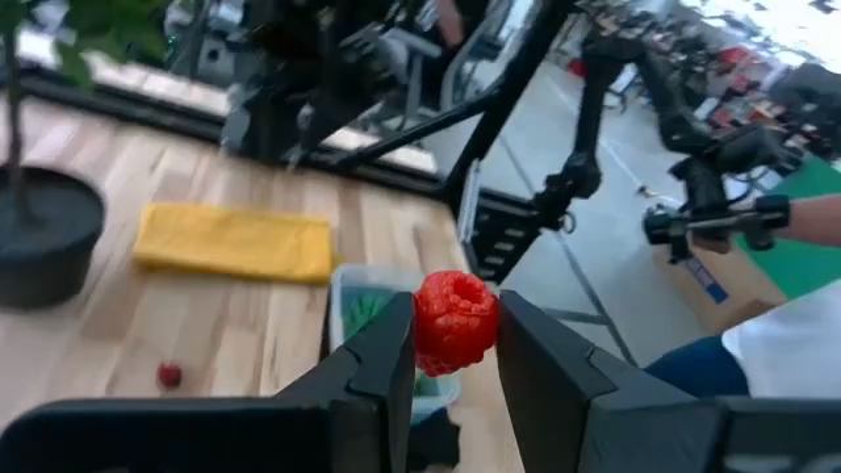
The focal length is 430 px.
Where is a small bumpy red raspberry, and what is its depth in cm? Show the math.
Location: (456, 306)
Edge pixels: (454, 270), (458, 368)
Size in pixels = √((458 - 454)² + (368 - 270)²) = 98 px
True size ≈ 2.3 cm
Distance = focal length · true size / size in pixels = 430 · 2.3 / 98 = 10.1 cm
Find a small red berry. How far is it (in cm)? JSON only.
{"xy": [167, 368], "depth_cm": 40.3}
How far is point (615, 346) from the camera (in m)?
2.21
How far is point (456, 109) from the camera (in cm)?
74.2
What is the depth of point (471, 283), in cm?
10.4
